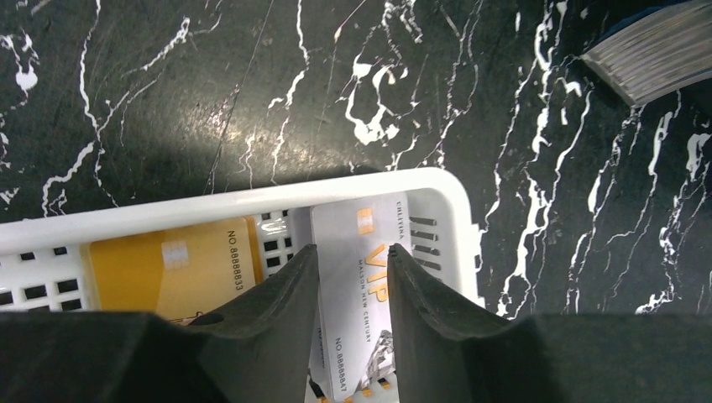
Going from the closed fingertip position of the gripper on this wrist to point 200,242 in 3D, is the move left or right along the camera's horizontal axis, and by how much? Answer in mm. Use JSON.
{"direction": "left", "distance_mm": 59}

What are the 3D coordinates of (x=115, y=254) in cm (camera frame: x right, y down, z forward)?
(-8.7, 1.8, 13.0)

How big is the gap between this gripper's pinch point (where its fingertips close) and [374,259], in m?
0.022

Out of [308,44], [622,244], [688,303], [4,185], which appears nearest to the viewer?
[4,185]

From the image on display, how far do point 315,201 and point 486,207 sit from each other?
0.127 metres

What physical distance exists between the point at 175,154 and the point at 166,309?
0.062 metres

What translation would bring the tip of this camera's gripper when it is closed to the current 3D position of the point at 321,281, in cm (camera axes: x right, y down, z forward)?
(-1.3, 1.3, 0.6)

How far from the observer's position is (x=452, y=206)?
0.162 metres

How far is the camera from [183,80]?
14.8 cm

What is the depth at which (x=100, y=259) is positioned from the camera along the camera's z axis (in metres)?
0.128

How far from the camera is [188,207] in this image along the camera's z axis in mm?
116

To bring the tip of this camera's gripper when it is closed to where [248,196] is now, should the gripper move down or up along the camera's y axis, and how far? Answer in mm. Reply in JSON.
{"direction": "up", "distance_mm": 22}

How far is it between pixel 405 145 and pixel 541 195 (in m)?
0.109

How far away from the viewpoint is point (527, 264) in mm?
240

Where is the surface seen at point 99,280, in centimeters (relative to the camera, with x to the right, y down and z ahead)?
(-9.2, 2.7, 12.8)

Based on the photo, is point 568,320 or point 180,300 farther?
point 180,300

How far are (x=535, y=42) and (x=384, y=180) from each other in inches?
6.04

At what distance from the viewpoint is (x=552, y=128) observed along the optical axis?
0.772 feet

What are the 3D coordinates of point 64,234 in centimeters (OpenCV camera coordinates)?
(-8.5, 0.9, 10.5)

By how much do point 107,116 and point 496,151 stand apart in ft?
0.648

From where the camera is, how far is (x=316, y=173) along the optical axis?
0.175 meters

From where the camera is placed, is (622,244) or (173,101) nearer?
(173,101)

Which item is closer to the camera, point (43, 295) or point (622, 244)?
point (43, 295)

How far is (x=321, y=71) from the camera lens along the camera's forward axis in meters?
0.171

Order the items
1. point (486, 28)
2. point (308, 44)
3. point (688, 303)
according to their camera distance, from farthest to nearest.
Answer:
point (688, 303) > point (486, 28) > point (308, 44)

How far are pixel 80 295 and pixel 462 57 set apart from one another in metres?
0.211

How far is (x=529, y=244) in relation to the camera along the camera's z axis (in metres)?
0.238
